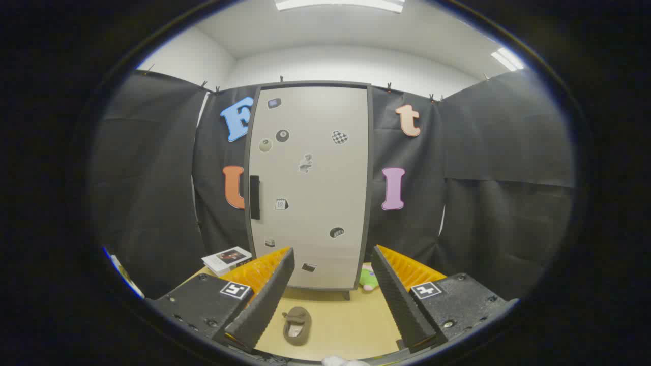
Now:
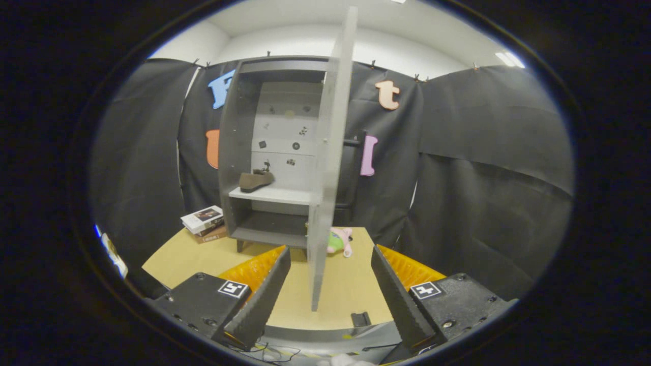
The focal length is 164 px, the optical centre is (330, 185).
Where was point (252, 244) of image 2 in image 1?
hidden
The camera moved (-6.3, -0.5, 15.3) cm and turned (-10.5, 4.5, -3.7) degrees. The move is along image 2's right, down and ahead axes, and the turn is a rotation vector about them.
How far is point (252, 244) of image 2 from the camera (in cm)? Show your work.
In image 1: hidden, so can't triangulate
Depth by eye: about 34.8 cm
